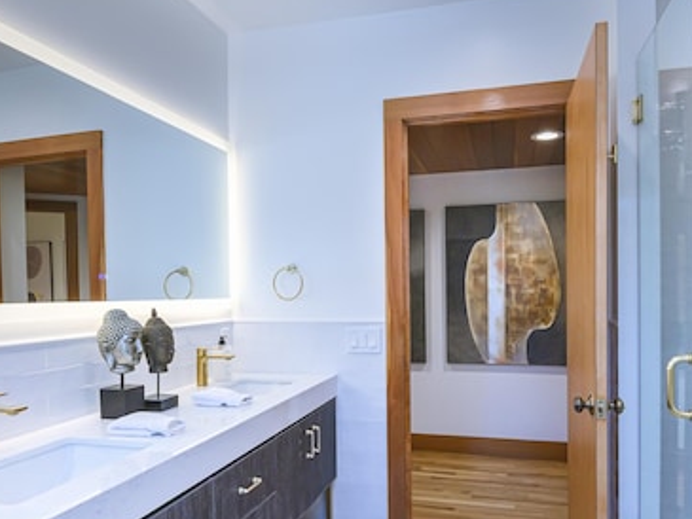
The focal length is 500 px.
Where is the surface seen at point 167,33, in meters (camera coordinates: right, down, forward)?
(-0.75, -0.95, 2.23)

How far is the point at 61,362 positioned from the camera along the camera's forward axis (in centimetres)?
158

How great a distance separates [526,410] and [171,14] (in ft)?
11.0

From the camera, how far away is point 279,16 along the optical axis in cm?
252

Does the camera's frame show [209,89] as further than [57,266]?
Yes

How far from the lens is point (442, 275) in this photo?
3915mm

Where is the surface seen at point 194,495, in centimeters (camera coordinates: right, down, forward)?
(-40, 64, 133)

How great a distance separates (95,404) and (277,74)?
1.76m

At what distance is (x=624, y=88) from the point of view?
198cm

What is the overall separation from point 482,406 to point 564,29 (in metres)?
2.65

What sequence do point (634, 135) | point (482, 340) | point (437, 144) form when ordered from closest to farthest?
point (634, 135)
point (437, 144)
point (482, 340)

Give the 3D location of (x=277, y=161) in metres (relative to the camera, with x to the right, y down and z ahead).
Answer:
(-0.34, -0.48, 2.58)

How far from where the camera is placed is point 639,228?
1929mm

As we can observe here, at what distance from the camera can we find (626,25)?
1988mm

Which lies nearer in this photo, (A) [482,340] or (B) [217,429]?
(B) [217,429]

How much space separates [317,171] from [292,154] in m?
0.16

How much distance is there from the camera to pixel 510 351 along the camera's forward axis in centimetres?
369

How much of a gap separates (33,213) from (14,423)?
0.63 meters

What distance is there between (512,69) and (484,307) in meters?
1.96

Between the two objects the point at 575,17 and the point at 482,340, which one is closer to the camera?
the point at 575,17

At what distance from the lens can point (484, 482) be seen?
10.6ft

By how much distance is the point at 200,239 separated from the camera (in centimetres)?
236

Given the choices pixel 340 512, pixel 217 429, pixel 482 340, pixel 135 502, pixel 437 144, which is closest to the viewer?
pixel 135 502
